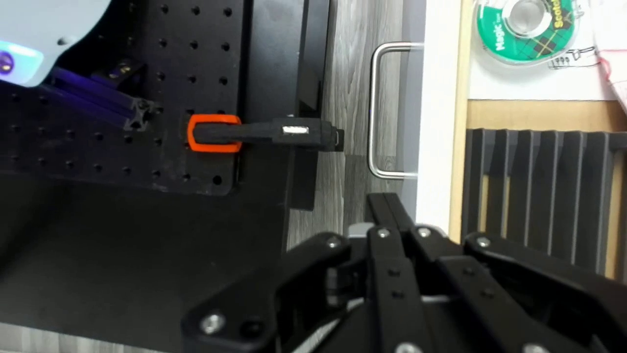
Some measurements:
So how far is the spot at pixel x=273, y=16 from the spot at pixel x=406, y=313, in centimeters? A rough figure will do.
About 25 centimeters, straight-line.
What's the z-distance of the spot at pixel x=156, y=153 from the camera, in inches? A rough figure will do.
Close to 11 inches.
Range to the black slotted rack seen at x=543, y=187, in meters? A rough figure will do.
It's roughly 0.30 meters from the lens.
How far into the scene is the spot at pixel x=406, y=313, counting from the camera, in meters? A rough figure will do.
The camera is 0.08 meters from the spot at pixel x=406, y=313.
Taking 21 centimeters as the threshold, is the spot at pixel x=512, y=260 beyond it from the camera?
No.
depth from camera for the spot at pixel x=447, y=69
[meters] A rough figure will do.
Depth: 0.24 meters.
